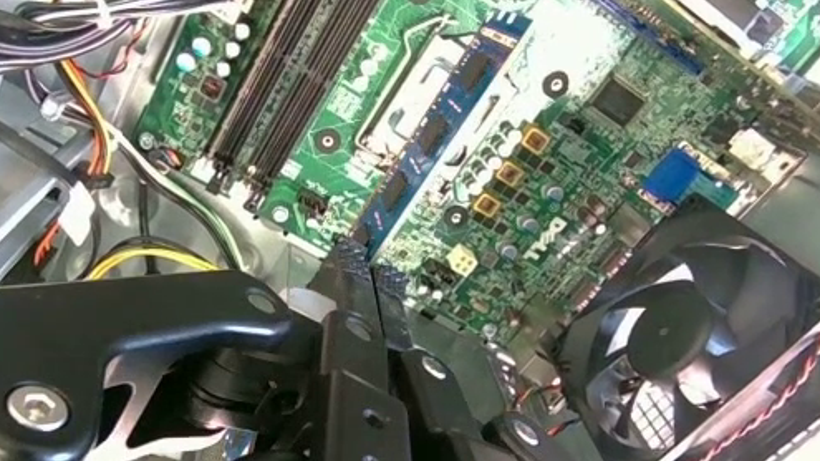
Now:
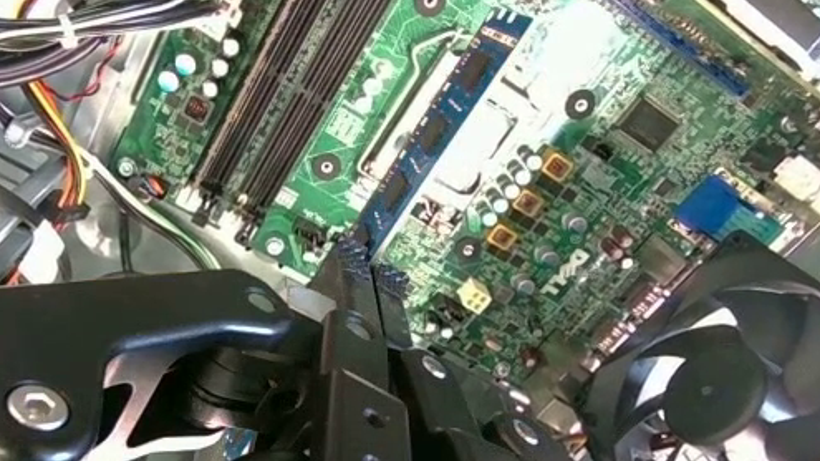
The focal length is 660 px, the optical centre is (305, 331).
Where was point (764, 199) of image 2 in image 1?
[723, 170]
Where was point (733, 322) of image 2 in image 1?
[690, 276]
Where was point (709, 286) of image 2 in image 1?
[670, 243]
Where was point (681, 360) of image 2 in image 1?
[643, 309]
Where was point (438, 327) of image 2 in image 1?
[429, 289]
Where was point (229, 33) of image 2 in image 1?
[241, 19]
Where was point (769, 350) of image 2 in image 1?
[718, 296]
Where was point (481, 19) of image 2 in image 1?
[465, 6]
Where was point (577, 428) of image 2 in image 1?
[556, 382]
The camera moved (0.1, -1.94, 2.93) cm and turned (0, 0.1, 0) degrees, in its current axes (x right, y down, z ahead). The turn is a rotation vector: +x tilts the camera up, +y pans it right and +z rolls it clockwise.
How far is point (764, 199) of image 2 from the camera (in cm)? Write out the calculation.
Same point in image 1: (723, 170)
Lens distortion: small
Corrected for the turn = (723, 170) rotated by (0, -0.1, 0) degrees = (721, 170)
Shift in x = 721 − 764 = -43 px
Pixels from centre = 721 − 305 = 416 px
Depth = (focal length × move right − pixels from centre × move ahead) / shift = (660 × 0.1 − 416 × 2.93) / (-43) = (66 − 1218.88) / (-43) = -1152.88 / (-43) = 26.8 cm
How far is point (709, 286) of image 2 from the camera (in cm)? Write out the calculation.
Same point in image 1: (670, 243)
Lens distortion: small
Corrected for the turn = (670, 243) rotated by (0, -0.1, 0) degrees = (668, 243)
Shift in y = 243 − 286 = -43 px
Pixels from centre = 243 − 331 = -88 px
Depth = (focal length × move down − pixels from centre × move ahead) / shift = (660 × (-1.94) − (-88) × 2.93) / (-43) = (-1280.4 − (-257.84)) / (-43) = -1022.56 / (-43) = 23.8 cm
